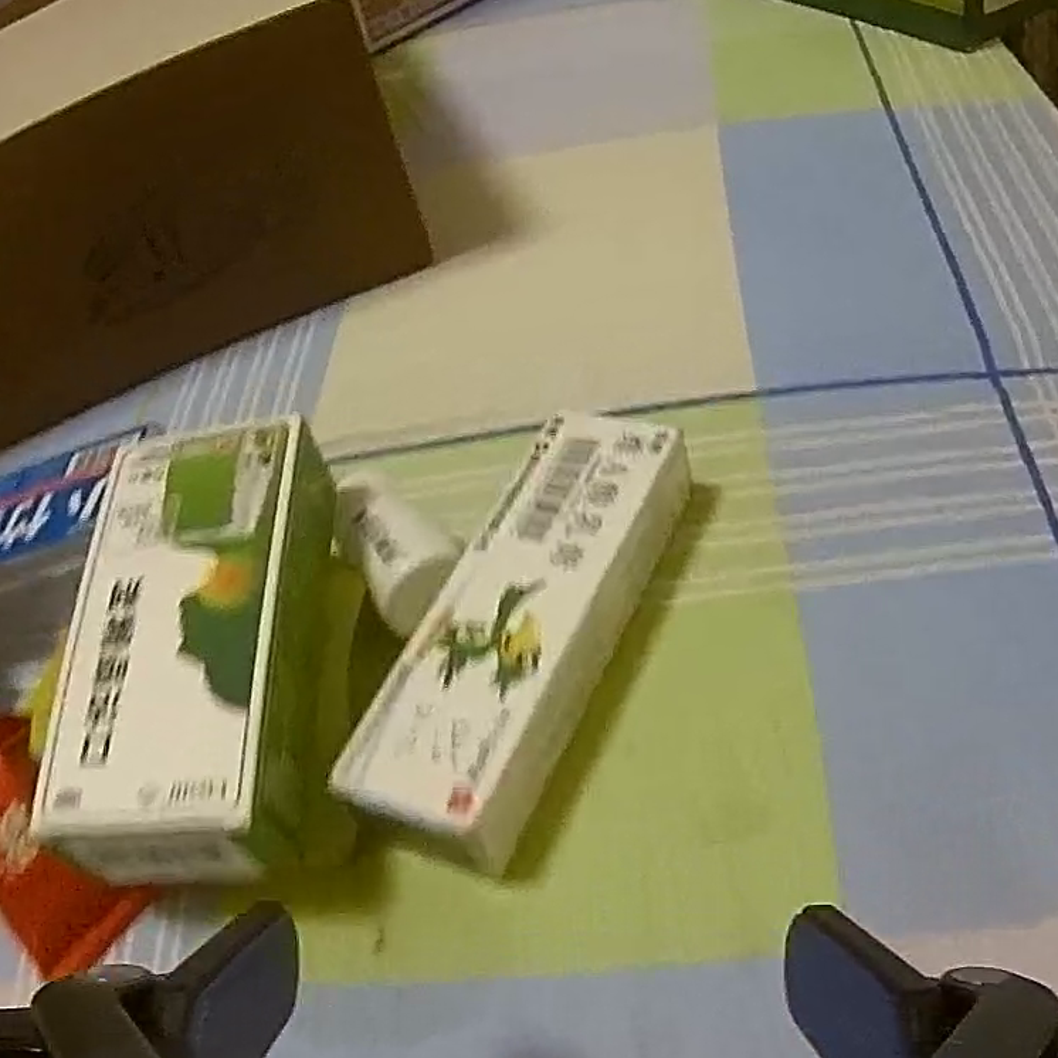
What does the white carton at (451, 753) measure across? Around 1.7 in, I'd say.
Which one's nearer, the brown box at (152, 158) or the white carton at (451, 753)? The white carton, it seems.
